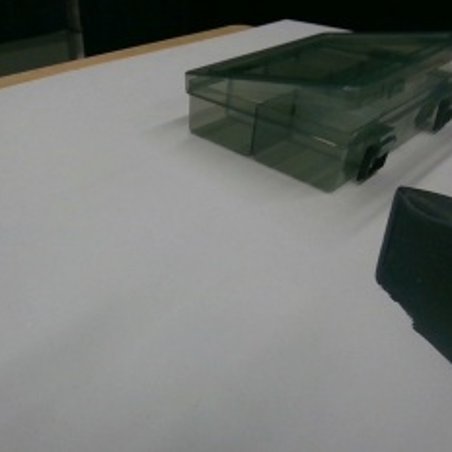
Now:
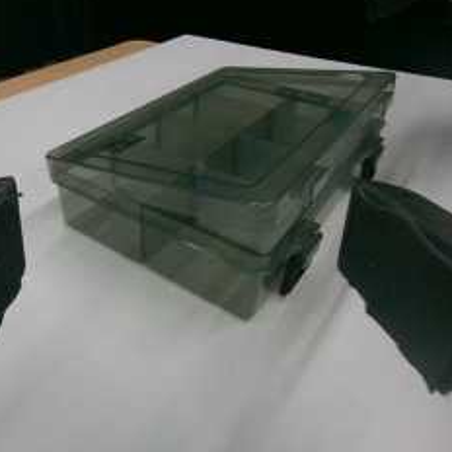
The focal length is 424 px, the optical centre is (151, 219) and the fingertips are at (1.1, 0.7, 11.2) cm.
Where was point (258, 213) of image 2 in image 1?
[347, 96]
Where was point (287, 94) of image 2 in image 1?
[378, 55]
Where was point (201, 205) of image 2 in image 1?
[299, 106]
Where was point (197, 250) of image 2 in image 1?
[299, 148]
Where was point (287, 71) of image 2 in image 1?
[379, 33]
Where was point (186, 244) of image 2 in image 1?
[290, 145]
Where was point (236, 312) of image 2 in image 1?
[322, 187]
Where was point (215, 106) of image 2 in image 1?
[313, 59]
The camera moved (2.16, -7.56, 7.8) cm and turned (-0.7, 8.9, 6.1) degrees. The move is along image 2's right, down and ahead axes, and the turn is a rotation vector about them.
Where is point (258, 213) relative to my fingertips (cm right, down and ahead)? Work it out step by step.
Same point in image 1: (347, 96)
Lens distortion: small
Corrected for the turn = (347, 96) rotated by (0.7, -8.9, -6.1) degrees = (259, 81)
Shift in y = 81 − 213 = -132 px
Pixels from centre = 81 − 219 = -138 px
Depth = (focal length × move down − pixels from centre × move ahead) ÷ shift = (424 × (-7.56) − (-138) × 7.8) ÷ (-132) = (-3205.44 − (-1076.4)) ÷ (-132) = -2129.04 ÷ (-132) = 16.1 cm
Right of the camera = (x − centre x) × depth ÷ focal length = (258 − 151) × 16.1 ÷ 424 = 4.1 cm
Down from the camera = (y − centre y) × depth ÷ focal length = (213 − 219) × 16.1 ÷ 424 = -0.2 cm
Offset = (right, down, depth) − fingertips = (4.1, -0.2, 16.1) − (1.1, 0.7, 11.2) = (3.0, -0.9, 4.9) cm
Would the fingertips close on that exact spot? no
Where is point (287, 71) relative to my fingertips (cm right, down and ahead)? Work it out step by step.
Same point in image 1: (379, 33)
Lens distortion: small
Corrected for the turn = (379, 33) rotated by (0.7, -8.9, -6.1) degrees = (282, 20)
Shift in y = 20 − 71 = -51 px
Pixels from centre = 20 − 219 = -199 px
Depth = (focal length × move down − pixels from centre × move ahead) ÷ shift = (424 × (-7.56) − (-199) × 7.8) ÷ (-51) = (-3205.44 − (-1552.2)) ÷ (-51) = -1653.24 ÷ (-51) = 32.4 cm
Right of the camera = (x − centre x) × depth ÷ focal length = (287 − 151) × 32.4 ÷ 424 = 10.4 cm
Down from the camera = (y − centre y) × depth ÷ focal length = (71 − 219) × 32.4 ÷ 424 = -11.3 cm
Offset = (right, down, depth) − fingertips = (10.4, -11.3, 32.4) − (1.1, 0.7, 11.2) = (9.3, -12.0, 21.2) cm
Would the fingertips close on that exact spot? no
